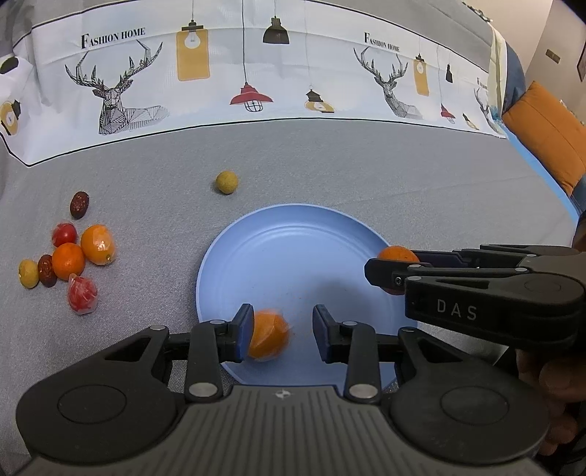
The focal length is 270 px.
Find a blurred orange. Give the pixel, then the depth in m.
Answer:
[267,335], 0.172 m

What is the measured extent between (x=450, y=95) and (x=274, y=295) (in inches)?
35.43

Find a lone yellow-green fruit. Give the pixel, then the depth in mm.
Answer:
(226, 182), 307 mm

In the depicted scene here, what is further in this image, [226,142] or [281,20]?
[281,20]

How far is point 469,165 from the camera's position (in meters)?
0.52

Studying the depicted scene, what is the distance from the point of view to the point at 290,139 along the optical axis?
1.343 feet

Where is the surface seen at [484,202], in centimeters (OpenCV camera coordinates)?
(39.5, -8.5, 43.2)

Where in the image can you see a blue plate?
(293, 249)

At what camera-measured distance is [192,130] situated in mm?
382

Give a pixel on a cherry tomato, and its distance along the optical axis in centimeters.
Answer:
[64,234], 20.9 centimeters

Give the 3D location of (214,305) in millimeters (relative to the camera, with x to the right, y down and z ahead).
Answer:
(-59, 50, 216)

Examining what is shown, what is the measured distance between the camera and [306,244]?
0.923 ft

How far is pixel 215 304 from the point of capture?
0.22 meters

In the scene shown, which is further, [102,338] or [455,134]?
[455,134]

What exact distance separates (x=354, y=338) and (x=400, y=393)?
0.04 m

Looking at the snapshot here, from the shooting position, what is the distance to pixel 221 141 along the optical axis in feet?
1.23

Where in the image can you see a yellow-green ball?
(28, 273)

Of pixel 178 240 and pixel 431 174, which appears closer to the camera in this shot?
pixel 178 240

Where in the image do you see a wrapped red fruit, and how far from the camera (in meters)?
[82, 295], 0.178 meters

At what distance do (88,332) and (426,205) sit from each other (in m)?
0.46

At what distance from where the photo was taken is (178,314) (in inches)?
8.51

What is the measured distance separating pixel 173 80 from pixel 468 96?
980mm

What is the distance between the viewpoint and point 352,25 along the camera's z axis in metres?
0.48
